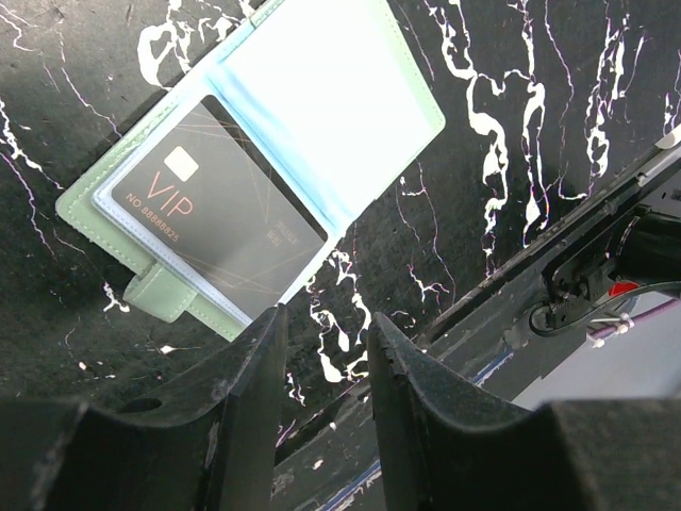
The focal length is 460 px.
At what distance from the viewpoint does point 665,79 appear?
0.359 meters

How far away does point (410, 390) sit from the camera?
0.081 meters

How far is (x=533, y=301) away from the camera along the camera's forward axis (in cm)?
36.4

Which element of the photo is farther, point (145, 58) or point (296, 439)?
point (296, 439)

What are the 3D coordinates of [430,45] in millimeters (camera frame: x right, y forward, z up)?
(45, 231, 105)

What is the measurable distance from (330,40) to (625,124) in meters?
0.267

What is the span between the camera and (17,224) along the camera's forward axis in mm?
160

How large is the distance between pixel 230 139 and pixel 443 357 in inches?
8.60

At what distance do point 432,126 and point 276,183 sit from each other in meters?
0.093

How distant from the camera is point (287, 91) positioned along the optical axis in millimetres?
190

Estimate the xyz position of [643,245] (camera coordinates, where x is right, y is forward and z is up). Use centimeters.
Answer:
(24.2, 36.9, 0.8)

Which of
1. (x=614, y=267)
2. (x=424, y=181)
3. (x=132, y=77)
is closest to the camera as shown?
(x=132, y=77)

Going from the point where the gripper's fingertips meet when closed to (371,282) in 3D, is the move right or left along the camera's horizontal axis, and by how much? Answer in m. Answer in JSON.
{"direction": "right", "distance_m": 0.023}

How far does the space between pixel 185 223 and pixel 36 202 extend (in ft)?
0.169

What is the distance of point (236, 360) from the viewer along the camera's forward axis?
0.320 ft

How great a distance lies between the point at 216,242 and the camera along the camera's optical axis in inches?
7.38

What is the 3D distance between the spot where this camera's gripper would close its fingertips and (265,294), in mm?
66

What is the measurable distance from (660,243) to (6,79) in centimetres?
41.9

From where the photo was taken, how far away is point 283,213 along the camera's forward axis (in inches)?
8.02

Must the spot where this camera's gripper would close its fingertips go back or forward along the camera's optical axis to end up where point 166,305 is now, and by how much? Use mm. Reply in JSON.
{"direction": "forward", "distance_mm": 36}

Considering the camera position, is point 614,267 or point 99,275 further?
point 614,267

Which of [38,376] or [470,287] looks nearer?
[38,376]

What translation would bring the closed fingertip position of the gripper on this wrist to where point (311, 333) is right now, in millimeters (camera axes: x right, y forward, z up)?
(-11, 101, -23)

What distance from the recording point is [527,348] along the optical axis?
0.379 meters

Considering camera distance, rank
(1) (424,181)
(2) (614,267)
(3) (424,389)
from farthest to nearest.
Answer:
(2) (614,267) → (1) (424,181) → (3) (424,389)

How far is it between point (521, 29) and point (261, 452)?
263 mm

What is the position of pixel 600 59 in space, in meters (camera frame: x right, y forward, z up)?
(0.173, 0.308, 0.131)
